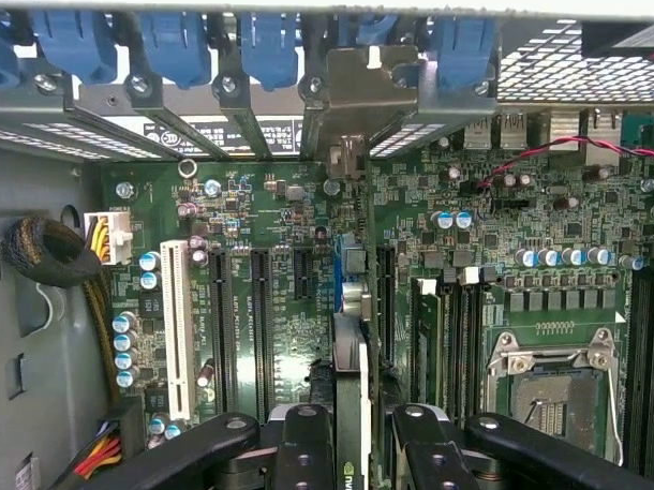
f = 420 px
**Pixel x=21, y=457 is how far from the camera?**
6.0 inches

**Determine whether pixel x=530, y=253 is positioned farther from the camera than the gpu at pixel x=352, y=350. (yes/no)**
yes

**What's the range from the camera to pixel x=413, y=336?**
8.5 inches

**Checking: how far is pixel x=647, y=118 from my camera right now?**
8.3 inches

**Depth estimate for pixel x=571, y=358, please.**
8.9 inches

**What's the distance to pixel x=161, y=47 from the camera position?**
3.3 inches

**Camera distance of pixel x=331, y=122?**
4.6 inches

